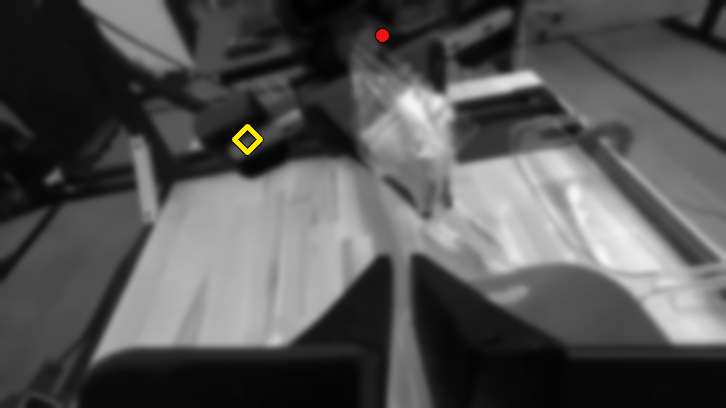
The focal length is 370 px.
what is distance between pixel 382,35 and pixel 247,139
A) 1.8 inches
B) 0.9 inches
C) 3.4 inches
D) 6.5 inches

C) 3.4 inches

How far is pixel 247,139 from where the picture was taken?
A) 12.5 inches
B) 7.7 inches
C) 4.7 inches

B) 7.7 inches

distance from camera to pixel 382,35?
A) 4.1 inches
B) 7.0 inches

B) 7.0 inches

